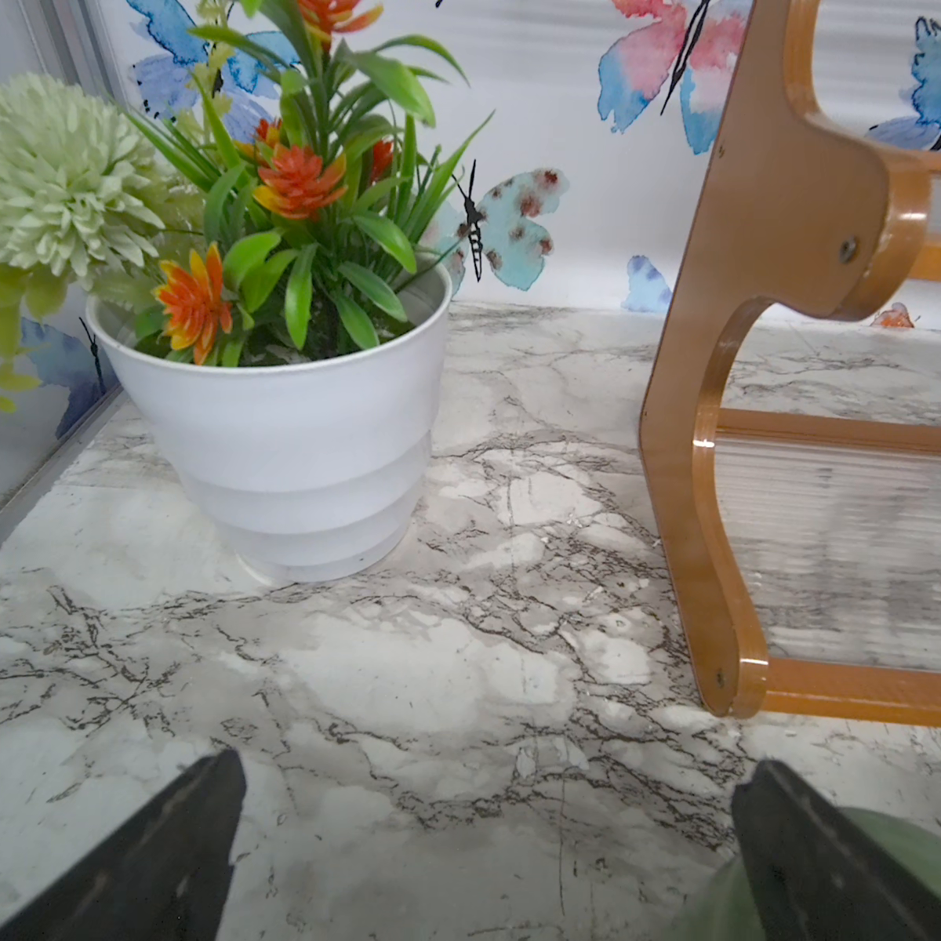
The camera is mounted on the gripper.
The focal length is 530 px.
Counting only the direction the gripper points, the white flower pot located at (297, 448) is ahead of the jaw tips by 10 cm.
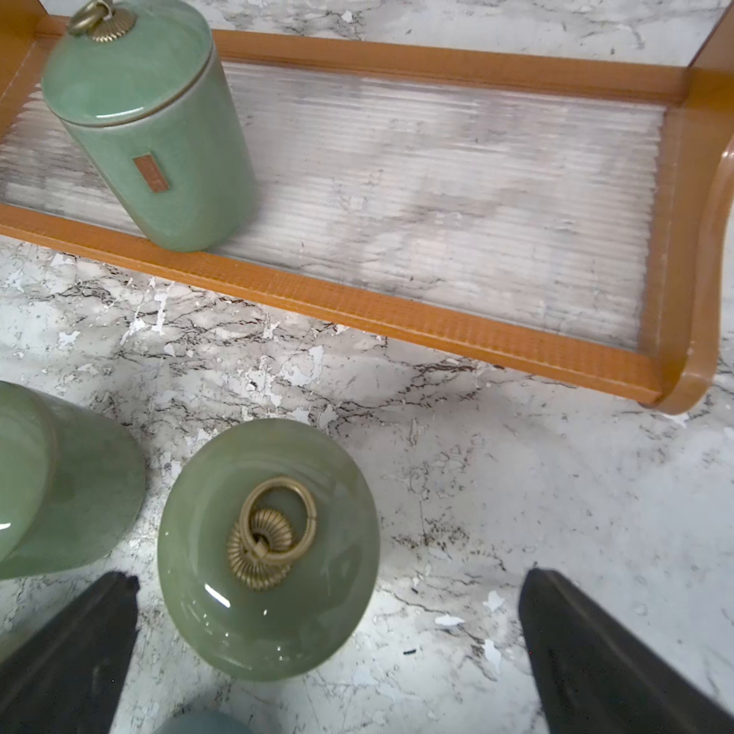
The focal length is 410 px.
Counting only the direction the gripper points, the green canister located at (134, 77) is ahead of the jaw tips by 14 cm.
